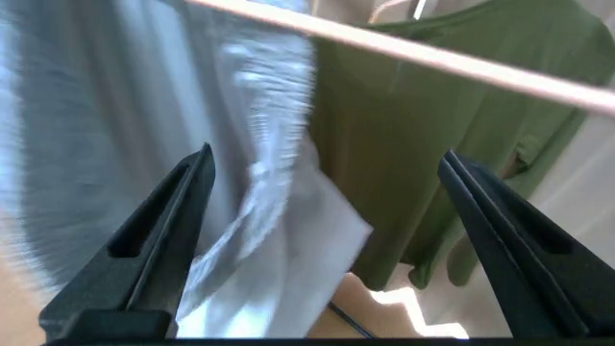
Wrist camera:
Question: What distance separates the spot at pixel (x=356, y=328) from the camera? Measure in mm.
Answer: Roughly 946 millimeters.

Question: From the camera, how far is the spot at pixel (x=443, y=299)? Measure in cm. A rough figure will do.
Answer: Roughly 90 centimeters.

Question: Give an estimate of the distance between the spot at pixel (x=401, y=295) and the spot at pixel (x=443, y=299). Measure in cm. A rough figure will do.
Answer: Roughly 15 centimeters.

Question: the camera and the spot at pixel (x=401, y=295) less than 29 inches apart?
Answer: No.

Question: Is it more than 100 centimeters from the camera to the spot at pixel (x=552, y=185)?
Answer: No.

